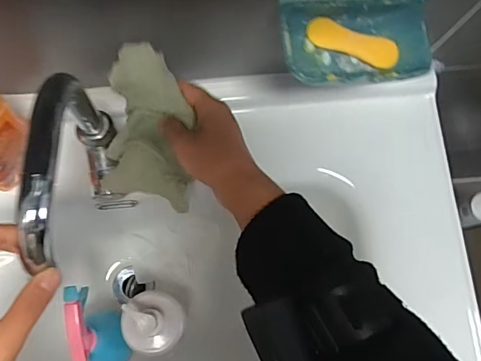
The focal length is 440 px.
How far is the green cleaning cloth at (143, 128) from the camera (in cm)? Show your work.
Edge pixels: (147, 42), (138, 193)
Real size ≈ 14.5 cm
Size in the image = √((147 - 138)² + (193 - 42)²) = 151 px
Depth = focal length · real size / size in the image = 440 · 14.5 / 151 = 42.3 cm
